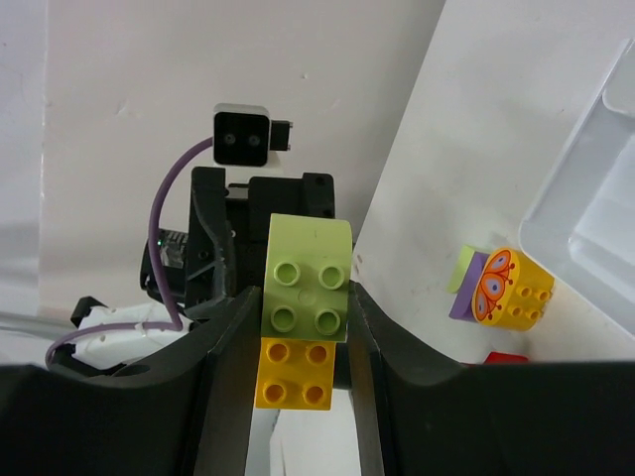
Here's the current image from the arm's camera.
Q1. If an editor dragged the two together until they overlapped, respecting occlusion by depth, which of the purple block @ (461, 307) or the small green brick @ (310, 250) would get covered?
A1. the purple block

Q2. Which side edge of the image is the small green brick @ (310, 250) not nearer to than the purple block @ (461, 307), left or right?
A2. right

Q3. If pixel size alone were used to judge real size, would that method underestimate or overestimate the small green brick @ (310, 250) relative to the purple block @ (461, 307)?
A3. overestimate

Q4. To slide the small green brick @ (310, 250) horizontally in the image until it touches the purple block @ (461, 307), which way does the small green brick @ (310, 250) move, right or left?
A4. right

